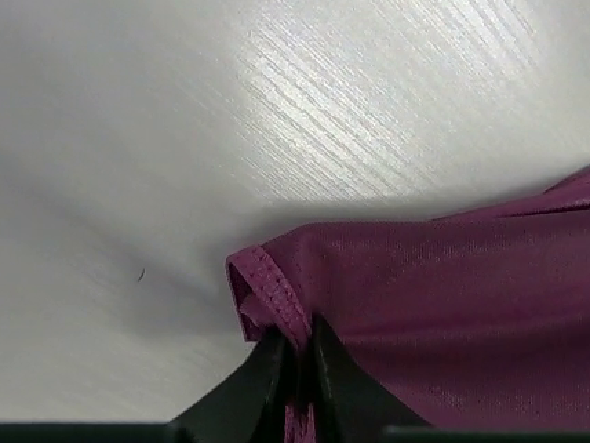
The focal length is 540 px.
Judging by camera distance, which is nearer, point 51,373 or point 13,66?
point 13,66

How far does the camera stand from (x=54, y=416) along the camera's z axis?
15.1 centimetres

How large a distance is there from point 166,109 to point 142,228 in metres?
0.03

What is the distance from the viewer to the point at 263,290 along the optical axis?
5.32 inches

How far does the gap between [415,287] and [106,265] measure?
0.271 feet

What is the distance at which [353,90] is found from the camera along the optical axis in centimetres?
13.5

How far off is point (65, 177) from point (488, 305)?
119 mm

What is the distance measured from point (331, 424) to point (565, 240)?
10.4 centimetres

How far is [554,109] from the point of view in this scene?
14.7 cm

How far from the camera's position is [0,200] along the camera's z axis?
5.04 inches

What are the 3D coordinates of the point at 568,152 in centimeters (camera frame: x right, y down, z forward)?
(7.8, -1.9, 15.3)

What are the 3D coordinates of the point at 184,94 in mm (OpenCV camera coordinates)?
(-25, -29, 128)

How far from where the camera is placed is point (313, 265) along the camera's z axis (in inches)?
5.55

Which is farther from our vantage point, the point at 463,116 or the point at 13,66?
the point at 463,116

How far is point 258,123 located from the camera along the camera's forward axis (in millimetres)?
133

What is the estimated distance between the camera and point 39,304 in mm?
138

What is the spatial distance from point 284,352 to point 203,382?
0.163ft

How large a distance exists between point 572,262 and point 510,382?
4.0 cm

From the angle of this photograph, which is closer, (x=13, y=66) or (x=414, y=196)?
(x=13, y=66)

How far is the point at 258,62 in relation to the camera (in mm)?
129

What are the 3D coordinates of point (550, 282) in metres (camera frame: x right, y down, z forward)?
(0.075, 0.018, 0.155)
